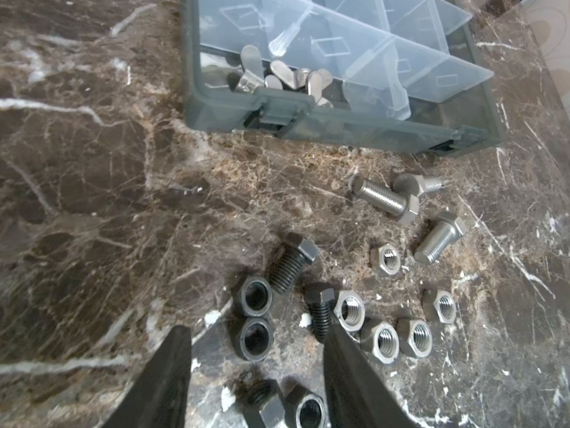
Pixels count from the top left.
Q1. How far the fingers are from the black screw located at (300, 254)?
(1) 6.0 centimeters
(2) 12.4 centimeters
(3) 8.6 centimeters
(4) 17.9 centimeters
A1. 3

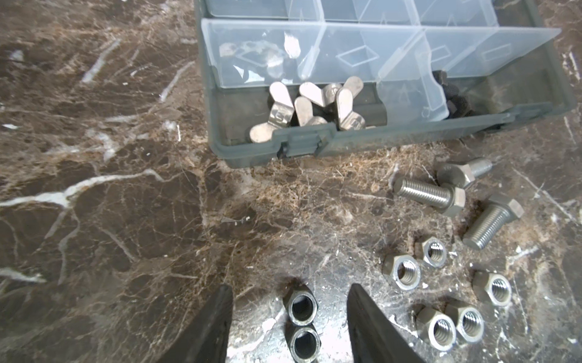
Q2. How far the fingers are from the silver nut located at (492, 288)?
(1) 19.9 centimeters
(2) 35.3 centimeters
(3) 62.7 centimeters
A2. 1

